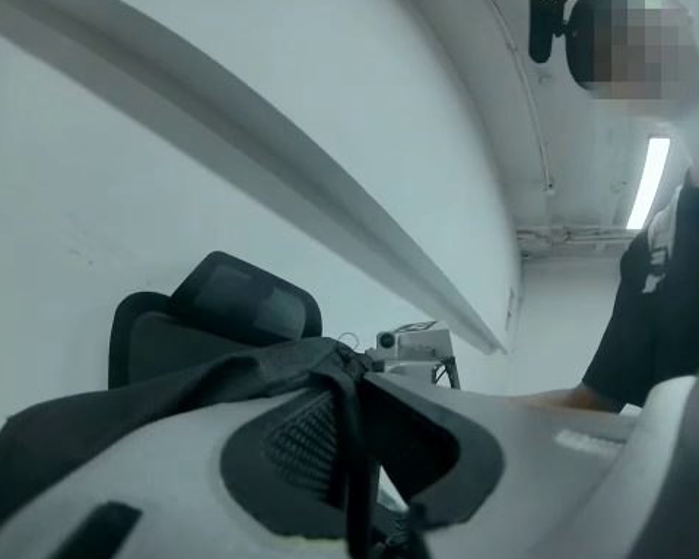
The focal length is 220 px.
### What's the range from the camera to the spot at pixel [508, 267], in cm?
228.3 cm.

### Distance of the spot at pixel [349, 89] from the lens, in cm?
54.3 cm.

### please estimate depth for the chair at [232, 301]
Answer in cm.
47.5 cm.

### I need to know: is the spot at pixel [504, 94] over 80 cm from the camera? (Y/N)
Y.

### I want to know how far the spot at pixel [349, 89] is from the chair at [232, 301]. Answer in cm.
69.2 cm.

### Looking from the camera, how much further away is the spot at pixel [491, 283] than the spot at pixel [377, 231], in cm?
82.9 cm.

